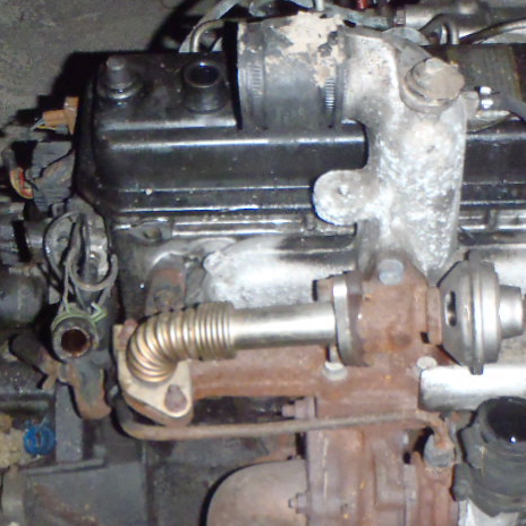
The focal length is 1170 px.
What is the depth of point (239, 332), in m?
0.760
